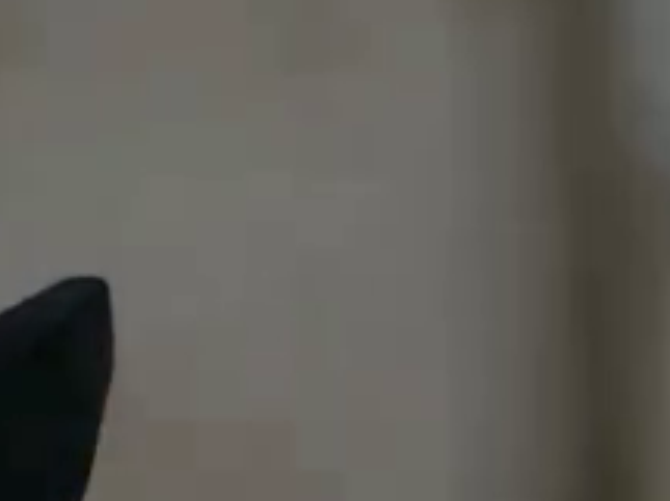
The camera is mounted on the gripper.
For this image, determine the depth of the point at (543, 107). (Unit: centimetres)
31.2 centimetres, roughly.
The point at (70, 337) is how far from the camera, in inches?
3.7 inches, roughly.
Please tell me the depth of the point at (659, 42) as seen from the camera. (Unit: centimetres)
The depth is 27.4 centimetres.
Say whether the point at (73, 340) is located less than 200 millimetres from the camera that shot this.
yes
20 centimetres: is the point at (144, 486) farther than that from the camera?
yes
